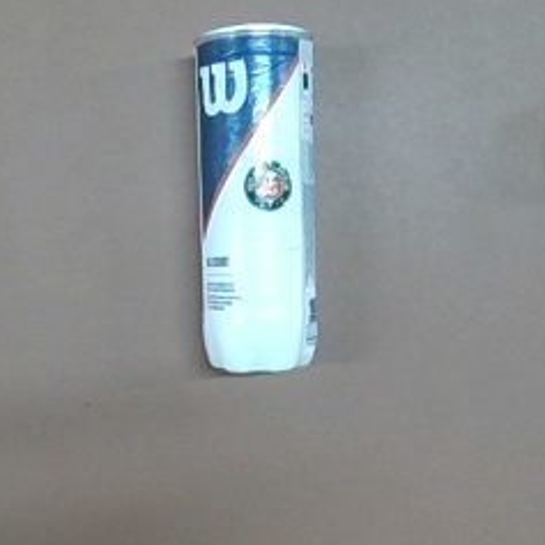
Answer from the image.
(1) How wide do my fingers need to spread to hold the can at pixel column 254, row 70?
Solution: 0.070 m
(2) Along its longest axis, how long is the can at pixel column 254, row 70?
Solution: 0.209 m
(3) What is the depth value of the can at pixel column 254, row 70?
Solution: 0.532 m
